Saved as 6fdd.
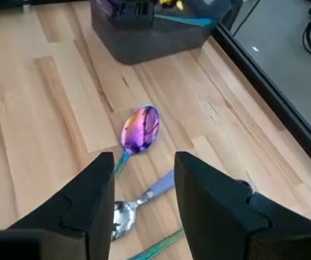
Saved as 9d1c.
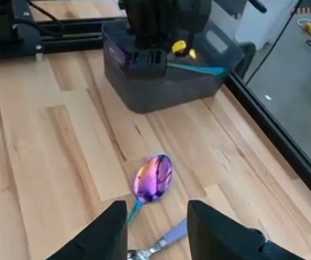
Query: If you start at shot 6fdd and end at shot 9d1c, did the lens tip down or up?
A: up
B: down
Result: A
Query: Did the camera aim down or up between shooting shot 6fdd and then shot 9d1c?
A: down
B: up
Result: B
